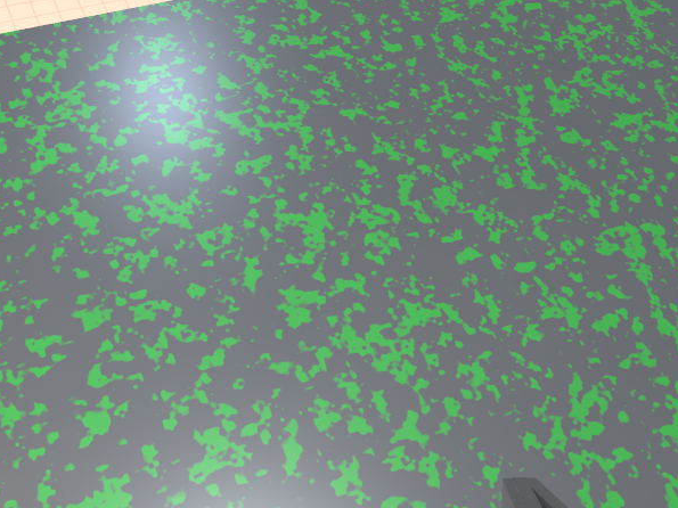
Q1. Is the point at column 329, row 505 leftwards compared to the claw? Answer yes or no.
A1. No.

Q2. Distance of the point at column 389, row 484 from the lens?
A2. It's 0.333 m away.

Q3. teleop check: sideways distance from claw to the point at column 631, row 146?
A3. About 0.200 m right, I think.

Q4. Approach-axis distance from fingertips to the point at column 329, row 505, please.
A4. Approx. 0.182 m.

